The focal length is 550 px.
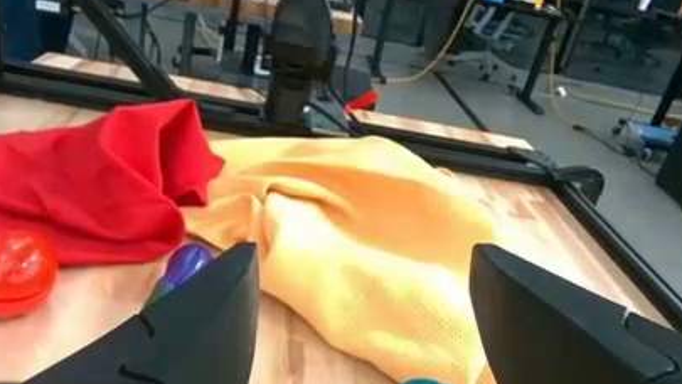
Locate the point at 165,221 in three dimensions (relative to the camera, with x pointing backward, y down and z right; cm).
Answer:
(-42.3, 2.3, -13.6)

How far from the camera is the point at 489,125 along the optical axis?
3.62 meters

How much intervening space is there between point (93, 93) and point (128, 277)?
1.119ft

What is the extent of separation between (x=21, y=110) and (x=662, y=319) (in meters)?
0.69

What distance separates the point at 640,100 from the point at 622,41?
21.04 inches

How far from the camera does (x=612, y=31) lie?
14.805ft

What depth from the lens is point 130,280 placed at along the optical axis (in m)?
0.40

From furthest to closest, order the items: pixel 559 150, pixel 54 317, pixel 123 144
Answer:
1. pixel 559 150
2. pixel 123 144
3. pixel 54 317

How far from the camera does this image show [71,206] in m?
0.42

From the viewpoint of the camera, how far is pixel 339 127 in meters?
0.70

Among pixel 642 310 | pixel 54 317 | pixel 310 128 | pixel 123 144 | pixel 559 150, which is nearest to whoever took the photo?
pixel 54 317

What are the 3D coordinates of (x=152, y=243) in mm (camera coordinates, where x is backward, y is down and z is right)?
(-426, 40, -147)

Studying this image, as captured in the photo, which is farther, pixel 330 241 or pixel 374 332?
pixel 330 241

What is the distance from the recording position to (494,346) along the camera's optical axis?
0.10m

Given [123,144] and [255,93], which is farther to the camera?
[255,93]

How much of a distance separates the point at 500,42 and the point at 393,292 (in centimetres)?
448.4

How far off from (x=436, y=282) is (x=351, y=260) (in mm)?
67

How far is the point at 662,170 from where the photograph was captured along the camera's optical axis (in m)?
3.33

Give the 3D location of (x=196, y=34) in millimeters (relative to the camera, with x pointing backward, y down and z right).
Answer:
(-2966, -866, -797)

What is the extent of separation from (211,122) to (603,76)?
477.8 cm

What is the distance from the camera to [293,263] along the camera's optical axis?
1.339 feet

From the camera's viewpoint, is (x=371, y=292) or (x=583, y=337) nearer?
(x=583, y=337)

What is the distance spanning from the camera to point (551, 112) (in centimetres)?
418.0
